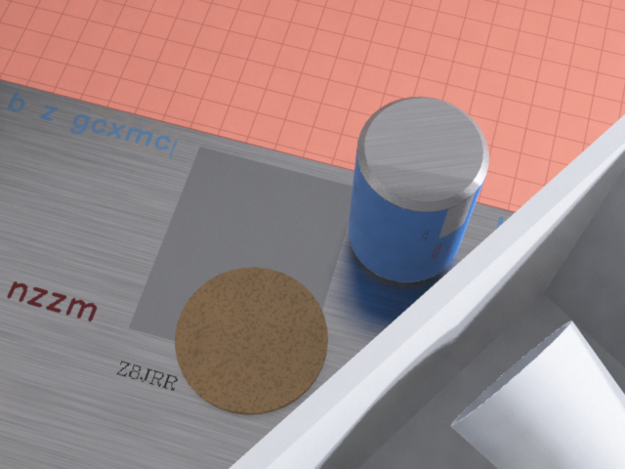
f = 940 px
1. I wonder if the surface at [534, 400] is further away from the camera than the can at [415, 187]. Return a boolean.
False
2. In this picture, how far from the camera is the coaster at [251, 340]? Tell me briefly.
Its depth is about 58.2 cm.
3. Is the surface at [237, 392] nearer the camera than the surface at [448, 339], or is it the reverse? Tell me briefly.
Should be the surface at [448, 339].
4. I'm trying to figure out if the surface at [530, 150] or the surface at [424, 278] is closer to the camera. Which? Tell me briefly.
The surface at [424, 278] is in front.
